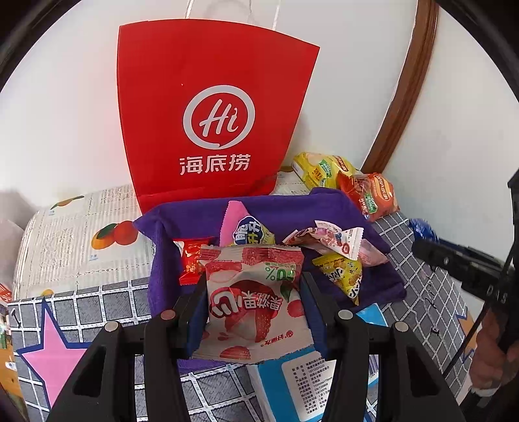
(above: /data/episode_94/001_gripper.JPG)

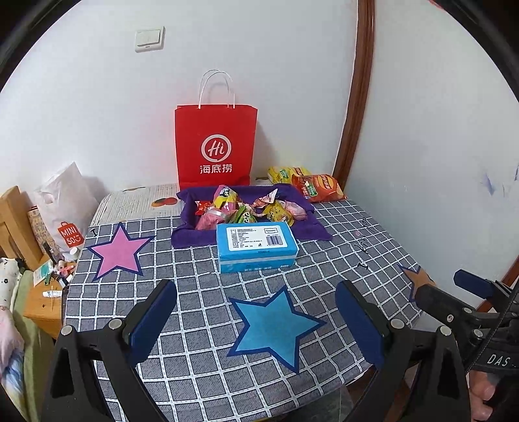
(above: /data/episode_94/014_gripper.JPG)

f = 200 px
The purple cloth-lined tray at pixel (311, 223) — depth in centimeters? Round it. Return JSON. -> {"answer_cm": 50}
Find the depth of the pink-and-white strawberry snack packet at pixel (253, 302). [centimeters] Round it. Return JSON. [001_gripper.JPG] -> {"answer_cm": 10}
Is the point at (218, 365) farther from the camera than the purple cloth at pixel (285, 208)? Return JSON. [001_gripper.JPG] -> {"answer": false}
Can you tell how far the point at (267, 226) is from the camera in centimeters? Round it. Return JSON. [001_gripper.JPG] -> {"answer_cm": 31}
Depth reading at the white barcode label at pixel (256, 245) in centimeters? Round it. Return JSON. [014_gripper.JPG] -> {"answer_cm": 38}
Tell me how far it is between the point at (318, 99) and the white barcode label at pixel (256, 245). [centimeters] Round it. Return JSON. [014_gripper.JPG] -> {"answer_cm": 64}
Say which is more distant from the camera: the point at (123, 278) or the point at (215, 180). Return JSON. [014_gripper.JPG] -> {"answer": "point at (215, 180)"}
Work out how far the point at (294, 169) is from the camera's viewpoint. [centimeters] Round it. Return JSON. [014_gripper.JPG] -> {"answer_cm": 71}
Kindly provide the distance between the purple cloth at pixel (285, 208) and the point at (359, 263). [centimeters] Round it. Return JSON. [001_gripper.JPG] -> {"answer_cm": 15}
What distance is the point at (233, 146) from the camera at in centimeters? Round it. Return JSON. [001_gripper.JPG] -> {"answer_cm": 24}
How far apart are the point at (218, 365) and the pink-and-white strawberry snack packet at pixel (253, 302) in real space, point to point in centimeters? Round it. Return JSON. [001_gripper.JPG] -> {"answer_cm": 13}
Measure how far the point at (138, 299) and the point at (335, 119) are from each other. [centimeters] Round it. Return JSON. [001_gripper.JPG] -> {"answer_cm": 54}
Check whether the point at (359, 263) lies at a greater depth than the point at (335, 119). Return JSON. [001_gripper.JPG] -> {"answer": false}
